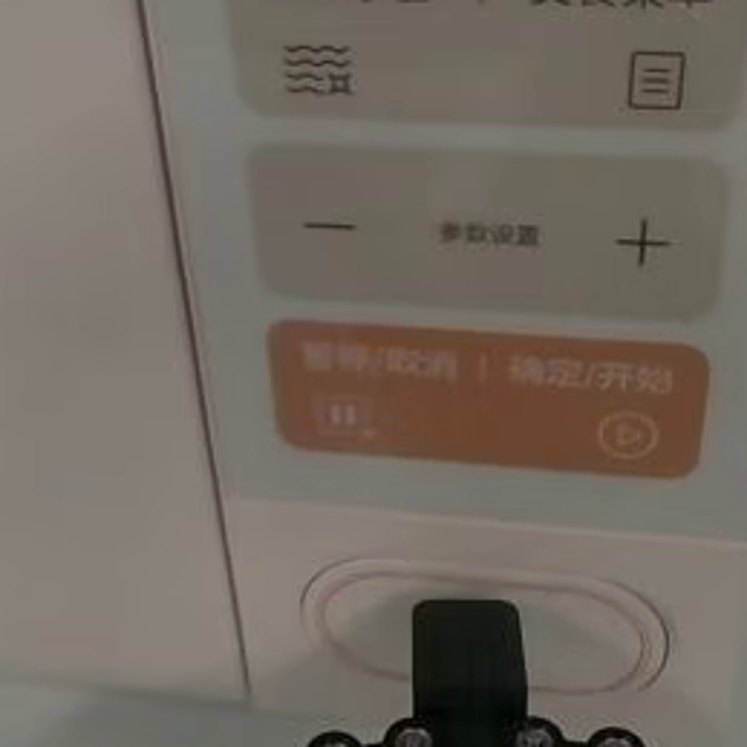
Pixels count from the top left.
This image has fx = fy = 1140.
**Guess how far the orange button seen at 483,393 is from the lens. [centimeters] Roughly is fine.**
15 centimeters

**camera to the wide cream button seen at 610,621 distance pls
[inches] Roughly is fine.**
7 inches

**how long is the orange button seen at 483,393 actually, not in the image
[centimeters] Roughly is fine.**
6 centimeters

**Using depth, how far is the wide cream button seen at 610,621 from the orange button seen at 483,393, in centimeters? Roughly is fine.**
5 centimeters

